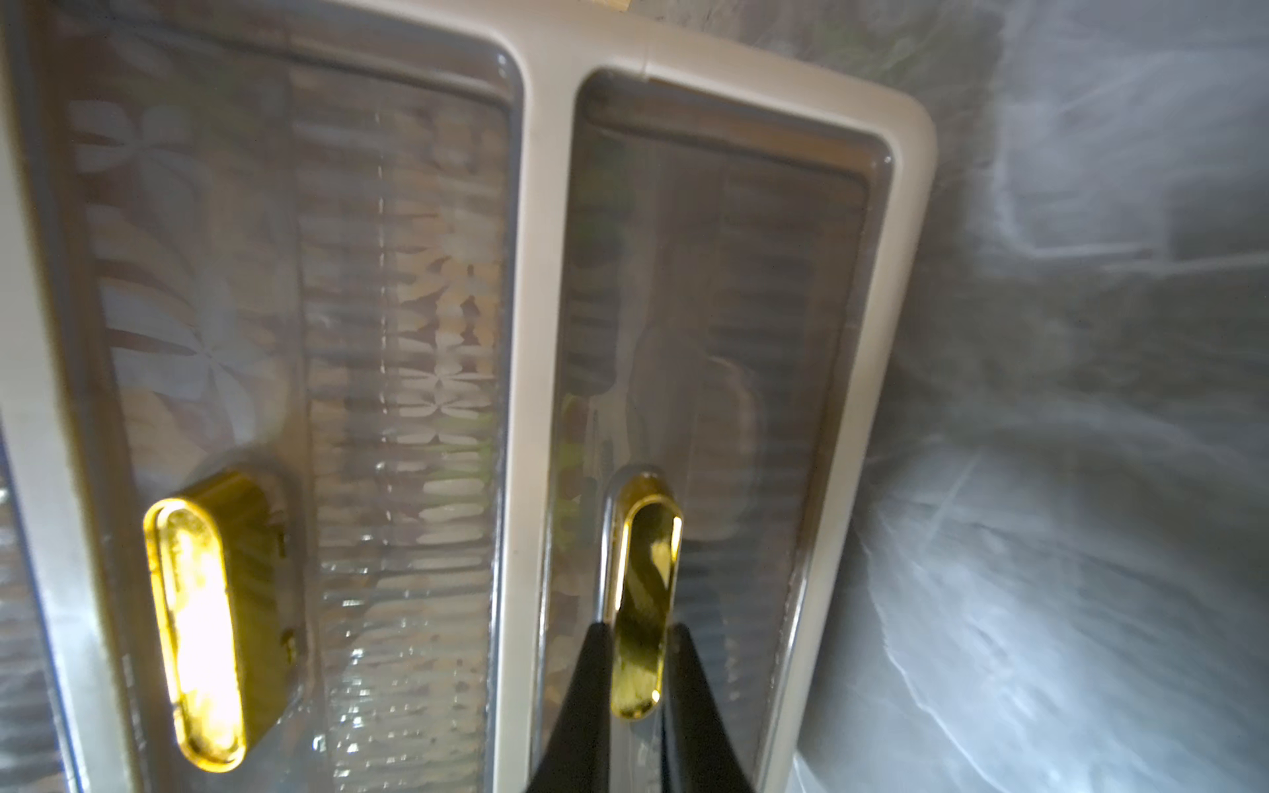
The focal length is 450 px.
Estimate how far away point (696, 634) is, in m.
0.11
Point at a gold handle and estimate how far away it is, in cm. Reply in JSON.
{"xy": [636, 626], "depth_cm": 9.1}
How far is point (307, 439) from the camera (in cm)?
8.3
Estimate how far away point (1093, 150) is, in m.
0.09
